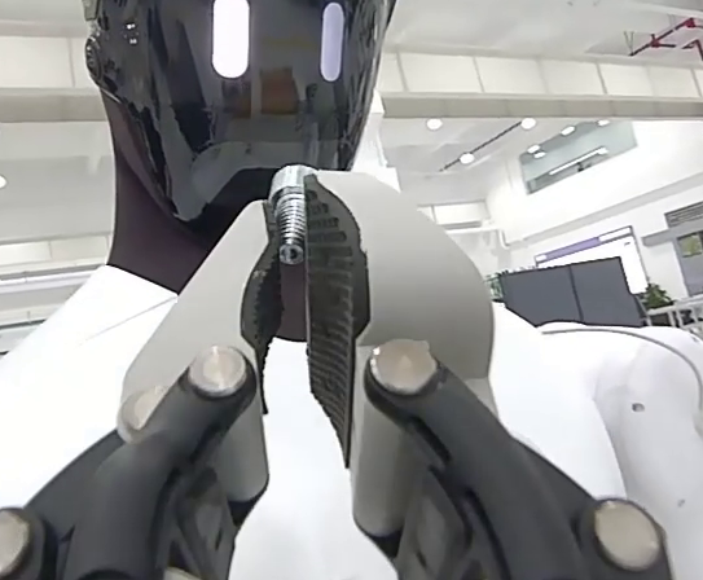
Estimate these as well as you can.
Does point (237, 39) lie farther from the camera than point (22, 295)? No.
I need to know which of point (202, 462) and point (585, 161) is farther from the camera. Point (585, 161).
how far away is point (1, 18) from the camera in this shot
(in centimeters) 450.0 cm.
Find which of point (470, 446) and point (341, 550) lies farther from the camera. Point (341, 550).
